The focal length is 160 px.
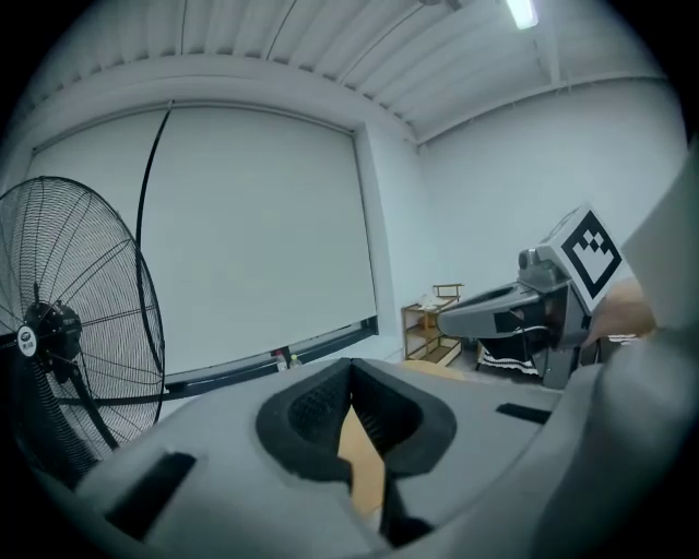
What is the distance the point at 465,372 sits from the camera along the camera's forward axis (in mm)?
1290

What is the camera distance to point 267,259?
3.377 feet

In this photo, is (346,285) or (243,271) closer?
(243,271)

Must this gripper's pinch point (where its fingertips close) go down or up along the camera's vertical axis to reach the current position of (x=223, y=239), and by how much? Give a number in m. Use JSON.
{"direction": "up", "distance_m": 0.302}

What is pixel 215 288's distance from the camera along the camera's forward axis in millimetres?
837

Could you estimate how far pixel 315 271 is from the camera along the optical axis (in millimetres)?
1235

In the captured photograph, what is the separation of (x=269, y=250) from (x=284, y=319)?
485 millimetres

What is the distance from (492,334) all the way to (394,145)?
2.240 m

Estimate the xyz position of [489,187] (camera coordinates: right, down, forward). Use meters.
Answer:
(1.616, -1.073, 1.426)

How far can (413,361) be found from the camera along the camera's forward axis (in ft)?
3.267

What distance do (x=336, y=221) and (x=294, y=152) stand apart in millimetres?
695

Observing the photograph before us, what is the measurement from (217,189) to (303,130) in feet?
3.091

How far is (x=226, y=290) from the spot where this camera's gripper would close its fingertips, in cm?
108.7

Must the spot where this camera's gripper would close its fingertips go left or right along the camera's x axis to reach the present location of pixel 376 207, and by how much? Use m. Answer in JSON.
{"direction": "right", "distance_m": 0.231}

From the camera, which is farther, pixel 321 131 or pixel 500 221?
pixel 500 221

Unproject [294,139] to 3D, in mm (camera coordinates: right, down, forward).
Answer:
(-481, -1204, 1120)

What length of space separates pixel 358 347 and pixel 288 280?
0.876 metres

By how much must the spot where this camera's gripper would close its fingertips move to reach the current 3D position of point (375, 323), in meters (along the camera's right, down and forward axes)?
(0.247, 0.406, 1.553)

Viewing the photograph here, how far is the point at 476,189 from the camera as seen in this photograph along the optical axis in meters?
1.548

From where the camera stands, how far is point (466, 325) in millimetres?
121

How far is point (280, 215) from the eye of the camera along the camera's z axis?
1.079m

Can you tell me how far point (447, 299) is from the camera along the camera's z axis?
1.527 meters

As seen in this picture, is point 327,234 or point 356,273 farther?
point 356,273

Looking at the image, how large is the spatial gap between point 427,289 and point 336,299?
1.092 metres

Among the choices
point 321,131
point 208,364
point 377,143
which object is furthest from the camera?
point 377,143

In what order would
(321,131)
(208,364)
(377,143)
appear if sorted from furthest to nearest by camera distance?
(377,143) > (321,131) > (208,364)

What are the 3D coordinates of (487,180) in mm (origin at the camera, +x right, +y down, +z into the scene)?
(1601, -1157, 1422)
